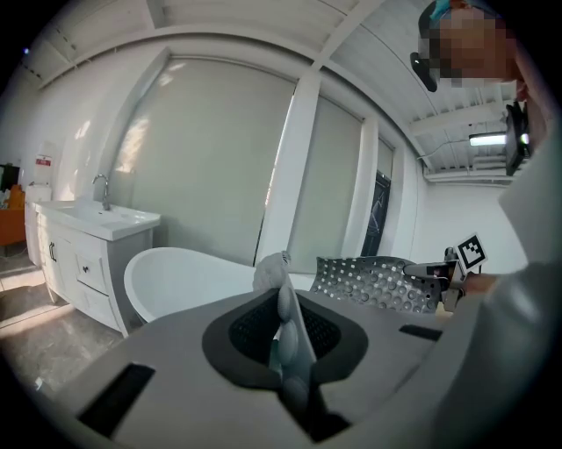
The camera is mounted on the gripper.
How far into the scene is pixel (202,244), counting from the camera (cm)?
103.2cm.

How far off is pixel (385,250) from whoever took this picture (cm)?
174.1cm.

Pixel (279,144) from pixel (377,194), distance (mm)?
1757mm.

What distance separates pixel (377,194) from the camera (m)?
1.867m.

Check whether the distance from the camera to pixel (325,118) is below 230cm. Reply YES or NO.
YES.

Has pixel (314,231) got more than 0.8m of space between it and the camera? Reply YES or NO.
YES.

